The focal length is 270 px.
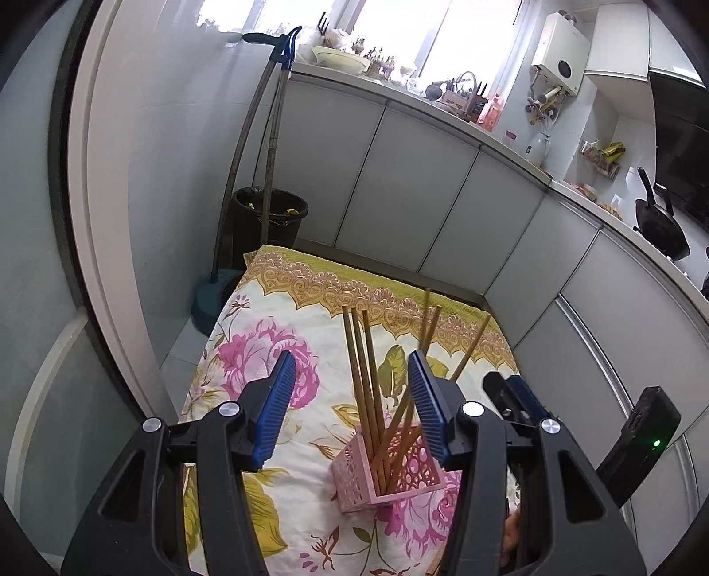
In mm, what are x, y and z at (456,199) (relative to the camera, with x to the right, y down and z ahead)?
(412, -368, 1011)

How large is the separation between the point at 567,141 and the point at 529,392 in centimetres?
169.7

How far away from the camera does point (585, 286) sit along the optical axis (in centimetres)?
69.8

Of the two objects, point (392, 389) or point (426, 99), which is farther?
point (426, 99)

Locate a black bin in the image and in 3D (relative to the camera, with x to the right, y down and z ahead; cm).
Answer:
[275,219], at (-22.9, -20.5, 75.0)

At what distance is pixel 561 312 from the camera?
791mm

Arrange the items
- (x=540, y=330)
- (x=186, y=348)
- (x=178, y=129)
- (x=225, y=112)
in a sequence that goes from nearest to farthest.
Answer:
1. (x=178, y=129)
2. (x=225, y=112)
3. (x=186, y=348)
4. (x=540, y=330)

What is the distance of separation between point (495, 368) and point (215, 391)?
0.515m

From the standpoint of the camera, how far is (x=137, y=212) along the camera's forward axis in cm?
33.4

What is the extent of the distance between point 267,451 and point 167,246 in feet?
1.877

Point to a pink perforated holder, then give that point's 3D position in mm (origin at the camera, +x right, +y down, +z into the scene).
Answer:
(390, 470), at (35, 178, 226)

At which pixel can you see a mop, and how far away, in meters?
[270, 155], 0.539 meters

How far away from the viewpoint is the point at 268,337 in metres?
0.375

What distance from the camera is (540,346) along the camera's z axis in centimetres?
85.2

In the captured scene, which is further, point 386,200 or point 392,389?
point 386,200

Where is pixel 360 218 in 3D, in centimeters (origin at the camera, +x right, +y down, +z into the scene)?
(2.1, -28.6, 106.6)

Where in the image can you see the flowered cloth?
(274, 346)

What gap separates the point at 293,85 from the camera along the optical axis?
75.1 centimetres

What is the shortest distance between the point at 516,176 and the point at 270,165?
968 mm

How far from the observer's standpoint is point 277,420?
8.8 centimetres

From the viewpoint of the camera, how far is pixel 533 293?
0.962 metres
